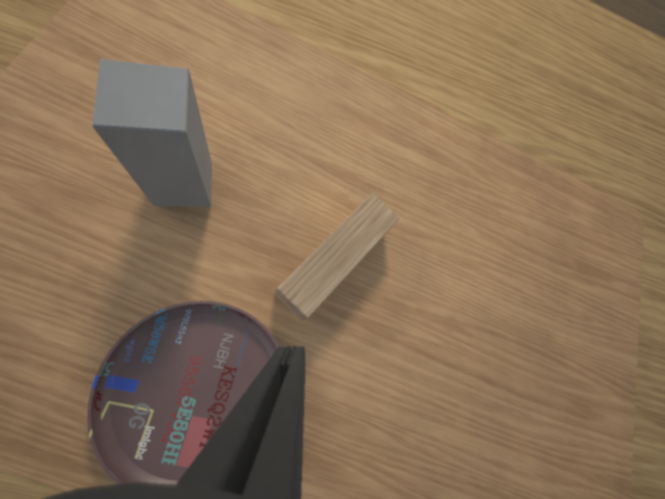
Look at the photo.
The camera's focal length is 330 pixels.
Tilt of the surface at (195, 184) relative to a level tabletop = 90°
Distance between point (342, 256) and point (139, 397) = 185 mm
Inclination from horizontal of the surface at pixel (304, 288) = 0°
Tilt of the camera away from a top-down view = 20°
